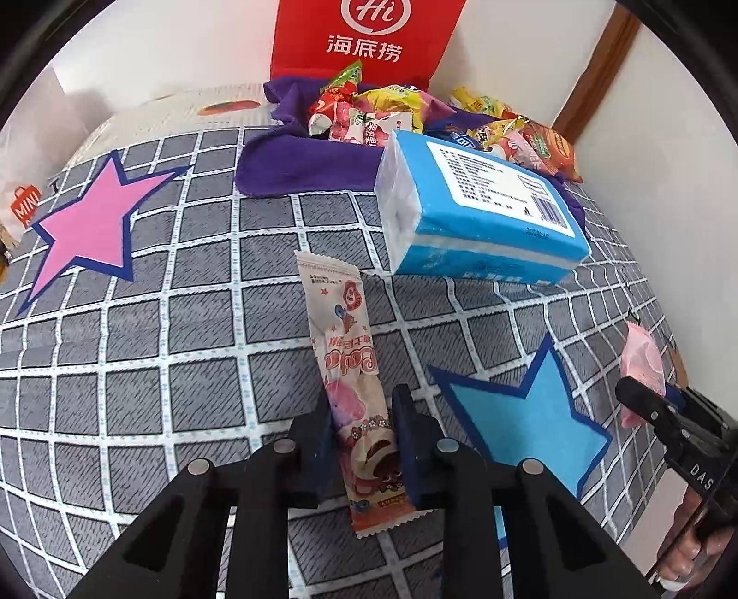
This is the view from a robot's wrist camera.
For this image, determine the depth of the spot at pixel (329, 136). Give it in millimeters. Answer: About 208mm.
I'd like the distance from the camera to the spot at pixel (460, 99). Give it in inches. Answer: I'd estimate 14.7in.
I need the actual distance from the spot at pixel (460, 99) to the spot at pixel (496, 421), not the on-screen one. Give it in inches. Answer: Around 20.5in.
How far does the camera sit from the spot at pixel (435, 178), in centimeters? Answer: The camera is 13.7cm from the spot at pixel (435, 178).
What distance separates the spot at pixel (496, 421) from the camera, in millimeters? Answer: The spot at pixel (496, 421) sits about 138mm away.
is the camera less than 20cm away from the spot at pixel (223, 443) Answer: Yep
